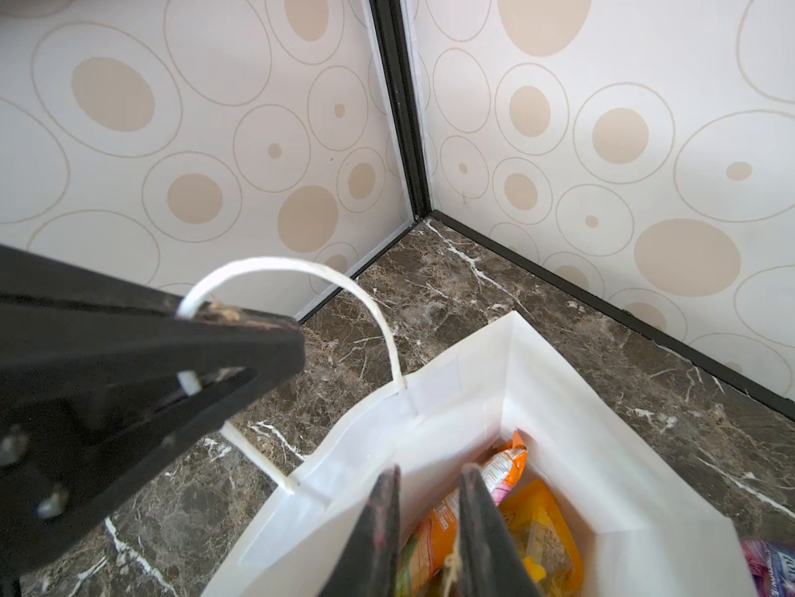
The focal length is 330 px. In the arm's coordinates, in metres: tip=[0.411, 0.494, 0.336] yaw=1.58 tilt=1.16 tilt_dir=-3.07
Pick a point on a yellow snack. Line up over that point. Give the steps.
Yellow snack: at (540, 521)
Going straight down, the gripper lands at: (471, 561)
Error right in the image ≈ 0.063 m
Error up in the image ≈ 0.020 m
Image right, in the arm's axes = (cos(yaw), sin(yaw)) = (cos(1.58), sin(1.58)) = (-0.009, 1.000)
Image up, in the arm's axes = (-sin(yaw), cos(yaw)) = (-1.000, -0.009)
Move = error right × image right + error up × image up = 0.063 × (-0.009, 1.000) + 0.020 × (-1.000, -0.009) = (-0.021, 0.063) m
Target = tip + move = (0.411, 0.494) + (-0.021, 0.063) = (0.390, 0.557) m
Distance to move = √((-0.021)² + 0.063²) = 0.066 m
Lined up already (within 0.02 m)? 0.066 ≥ 0.02, so no
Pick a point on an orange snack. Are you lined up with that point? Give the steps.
Orange snack: at (504, 463)
Going straight down, the gripper lands at: (471, 561)
Error right in the image ≈ 0.035 m
Error up in the image ≈ 0.051 m
Image right, in the arm's axes = (cos(yaw), sin(yaw)) = (cos(1.58), sin(1.58)) = (-0.009, 1.000)
Image up, in the arm's axes = (-sin(yaw), cos(yaw)) = (-1.000, -0.009)
Move = error right × image right + error up × image up = 0.035 × (-0.009, 1.000) + 0.051 × (-1.000, -0.009) = (-0.051, 0.035) m
Target = tip + move = (0.411, 0.494) + (-0.051, 0.035) = (0.360, 0.529) m
Distance to move = √((-0.051)² + 0.035²) = 0.062 m
Lined up (within 0.02 m)? 0.062 ≥ 0.02, so no
